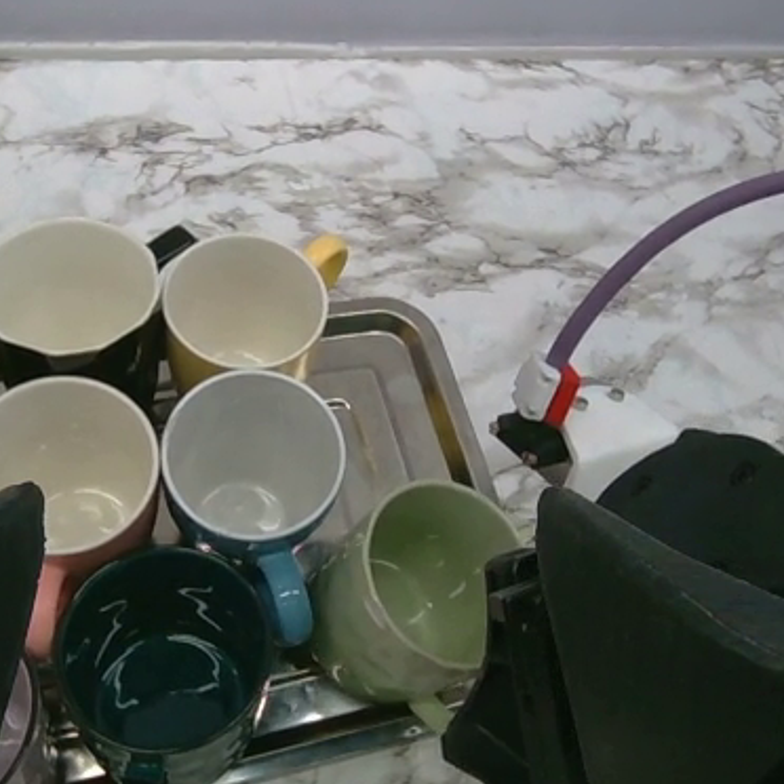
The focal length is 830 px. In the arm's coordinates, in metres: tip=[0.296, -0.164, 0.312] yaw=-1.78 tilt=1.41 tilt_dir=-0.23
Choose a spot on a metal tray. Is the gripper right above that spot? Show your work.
Metal tray: at (384, 376)
Where the gripper would land: (213, 745)
Gap right in the image ≈ 0.092 m
Gap up in the image ≈ 0.217 m
Image right, in the arm's axes = (cos(yaw), sin(yaw)) = (cos(-1.78), sin(-1.78)) = (-0.208, -0.978)
Image up, in the arm's axes = (-sin(yaw), cos(yaw)) = (0.978, -0.208)
Move = gap right × image right + gap up × image up = 0.092 × (-0.208, -0.978) + 0.217 × (0.978, -0.208) = (0.193, -0.135) m
New position = tip + move = (0.296, -0.164) + (0.193, -0.135) = (0.489, -0.299) m
Distance to move = √(0.193² + (-0.135)²) = 0.236 m
Lined up (within 0.02 m)? 0.236 ≥ 0.02, so no
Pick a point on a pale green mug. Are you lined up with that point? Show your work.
Pale green mug: at (365, 608)
Where the gripper would land: (213, 745)
Gap right in the image ≈ 0.057 m
Gap up in the image ≈ 0.042 m
Image right, in the arm's axes = (cos(yaw), sin(yaw)) = (cos(-1.78), sin(-1.78)) = (-0.208, -0.978)
Image up, in the arm's axes = (-sin(yaw), cos(yaw)) = (0.978, -0.208)
Move = gap right × image right + gap up × image up = 0.057 × (-0.208, -0.978) + 0.042 × (0.978, -0.208) = (0.029, -0.064) m
New position = tip + move = (0.296, -0.164) + (0.029, -0.064) = (0.325, -0.228) m
Distance to move = √(0.029² + (-0.064)²) = 0.070 m
Lined up (within 0.02 m)? 0.070 ≥ 0.02, so no
